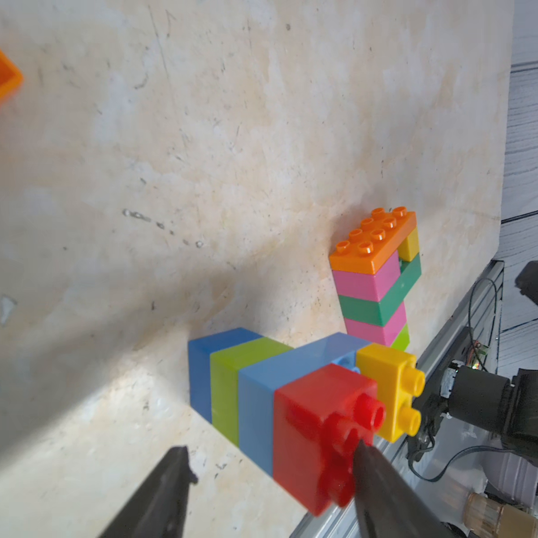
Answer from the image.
From the camera, how far is the orange brick at (x=362, y=254)? Roughly is fine. Tell me briefly. -> 7 inches, roughly.
Compute the lateral displacement of the orange brick at (x=362, y=254) from the center of the fingertips. Roughly is fine. Tell me briefly. -> From here, 2 inches to the right.
From what the wrist cam shows, up or down to be dead-on the orange brick at (x=362, y=254)? Tell me briefly. -> Direction: up.
